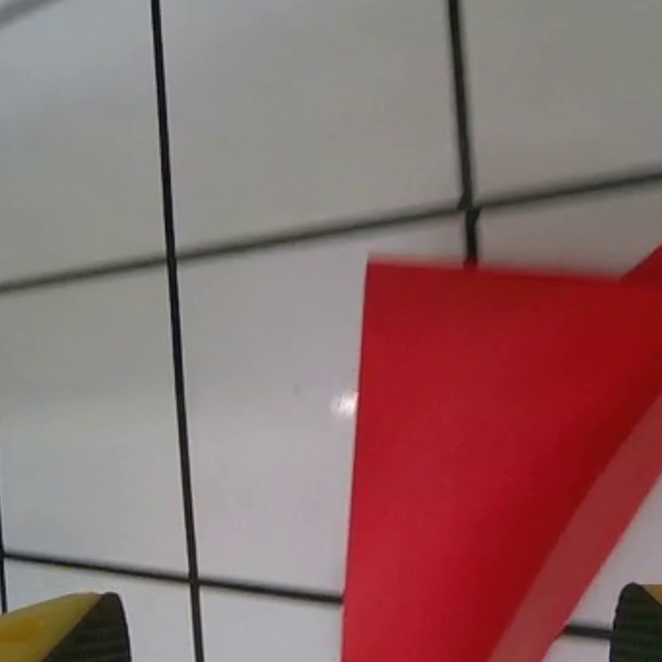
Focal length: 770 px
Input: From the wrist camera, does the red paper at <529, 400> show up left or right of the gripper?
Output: right
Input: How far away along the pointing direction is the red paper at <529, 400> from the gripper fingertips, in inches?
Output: 3.0
